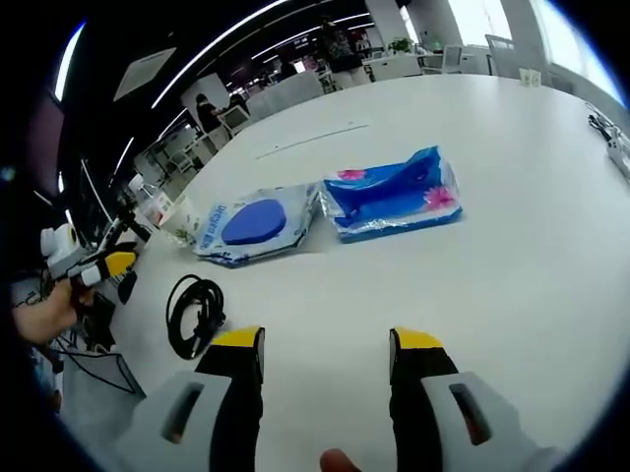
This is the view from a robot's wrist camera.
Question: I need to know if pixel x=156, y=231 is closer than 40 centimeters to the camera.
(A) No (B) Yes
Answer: A

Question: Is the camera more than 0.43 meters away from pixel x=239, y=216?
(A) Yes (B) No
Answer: B

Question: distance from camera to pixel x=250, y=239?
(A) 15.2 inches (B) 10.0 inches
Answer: B

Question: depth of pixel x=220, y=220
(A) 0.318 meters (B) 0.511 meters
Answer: A

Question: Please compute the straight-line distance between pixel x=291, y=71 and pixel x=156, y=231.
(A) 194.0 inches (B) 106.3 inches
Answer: B

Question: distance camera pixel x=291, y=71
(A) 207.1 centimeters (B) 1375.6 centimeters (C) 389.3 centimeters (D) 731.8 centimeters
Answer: A

